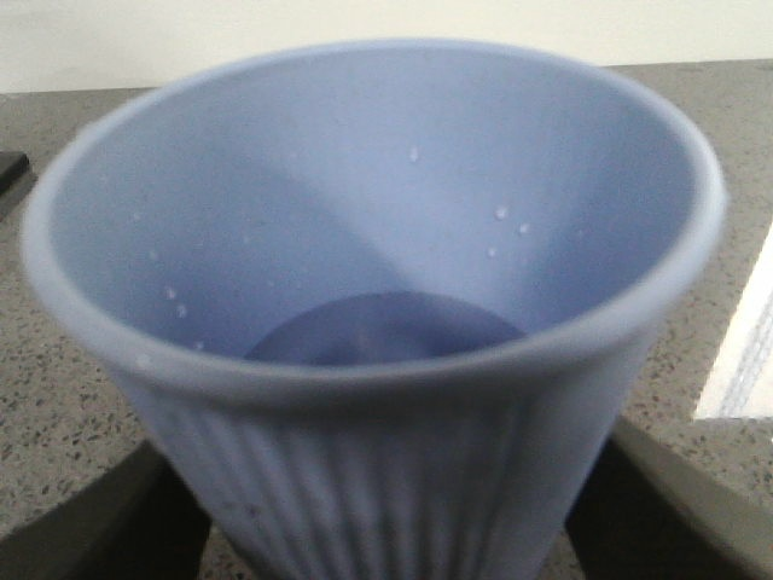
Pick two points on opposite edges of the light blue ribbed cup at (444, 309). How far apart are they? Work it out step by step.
Real size: about 5.3 cm
Opposite edges: (50, 309), (664, 309)
Apparent size = 664 - 50 = 614 px
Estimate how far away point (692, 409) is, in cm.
17.1
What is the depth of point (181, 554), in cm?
9.2
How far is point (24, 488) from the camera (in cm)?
16.1
